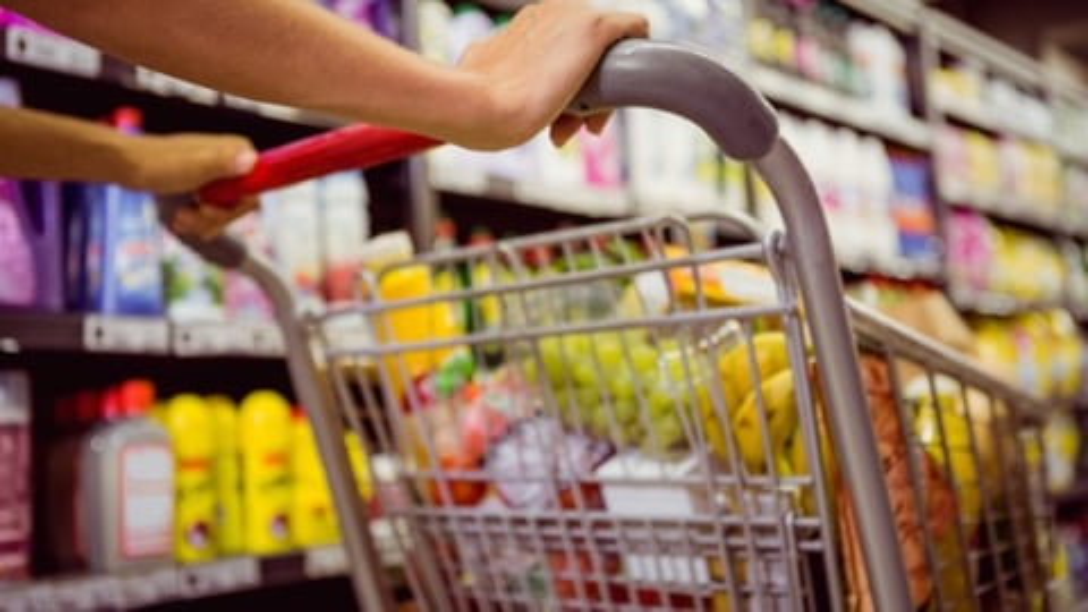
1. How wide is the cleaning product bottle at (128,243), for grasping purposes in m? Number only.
0.10
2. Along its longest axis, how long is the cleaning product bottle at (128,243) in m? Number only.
0.29
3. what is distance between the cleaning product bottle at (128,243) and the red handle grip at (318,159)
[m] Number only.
0.84
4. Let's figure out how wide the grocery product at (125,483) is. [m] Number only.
0.13
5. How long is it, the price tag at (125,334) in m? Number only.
0.11
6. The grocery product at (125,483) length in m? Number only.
0.25
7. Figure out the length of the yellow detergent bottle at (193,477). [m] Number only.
0.24
